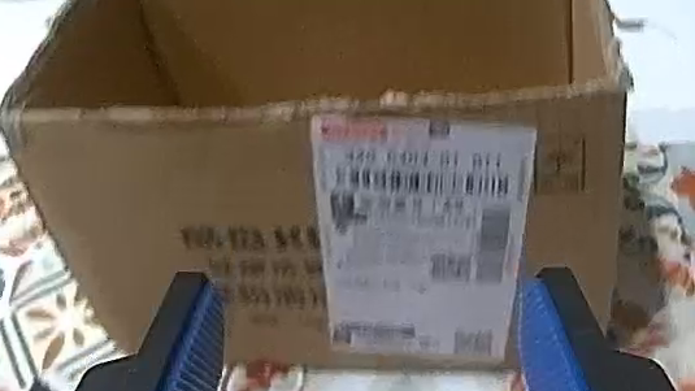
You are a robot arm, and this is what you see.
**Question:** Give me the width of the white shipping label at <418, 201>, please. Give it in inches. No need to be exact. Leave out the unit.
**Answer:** 3

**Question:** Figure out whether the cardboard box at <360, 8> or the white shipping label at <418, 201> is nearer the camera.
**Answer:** white shipping label

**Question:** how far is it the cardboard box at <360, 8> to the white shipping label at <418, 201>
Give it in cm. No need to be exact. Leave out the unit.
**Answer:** 15

